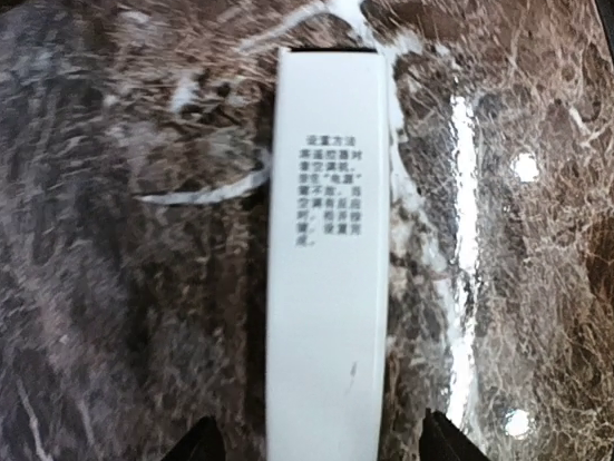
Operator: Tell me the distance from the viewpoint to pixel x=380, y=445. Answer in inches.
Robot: 4.3 in.
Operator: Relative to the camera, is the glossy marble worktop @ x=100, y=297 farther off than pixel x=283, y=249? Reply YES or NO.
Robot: YES.
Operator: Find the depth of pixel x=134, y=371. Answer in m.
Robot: 0.116 m.
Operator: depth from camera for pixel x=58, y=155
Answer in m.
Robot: 0.125 m.
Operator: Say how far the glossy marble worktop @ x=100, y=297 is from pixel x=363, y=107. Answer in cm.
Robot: 10.5 cm.
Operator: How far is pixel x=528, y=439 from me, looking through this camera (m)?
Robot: 0.104 m.
